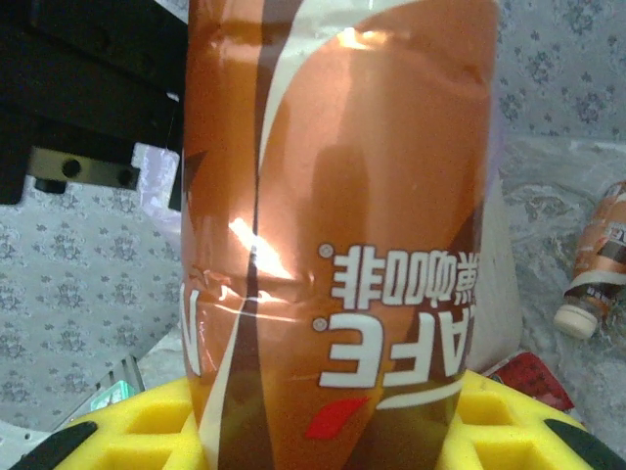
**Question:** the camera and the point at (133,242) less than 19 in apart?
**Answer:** nope

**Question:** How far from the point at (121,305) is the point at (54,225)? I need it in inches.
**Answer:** 7.2 in or so.

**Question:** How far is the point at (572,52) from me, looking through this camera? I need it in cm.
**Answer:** 48.9 cm, roughly.

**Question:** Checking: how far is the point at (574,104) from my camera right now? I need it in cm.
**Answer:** About 53.6 cm from the camera.

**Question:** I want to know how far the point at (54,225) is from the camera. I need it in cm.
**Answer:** Depth: 60.0 cm.

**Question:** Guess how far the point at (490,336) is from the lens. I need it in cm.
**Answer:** About 34.4 cm from the camera.

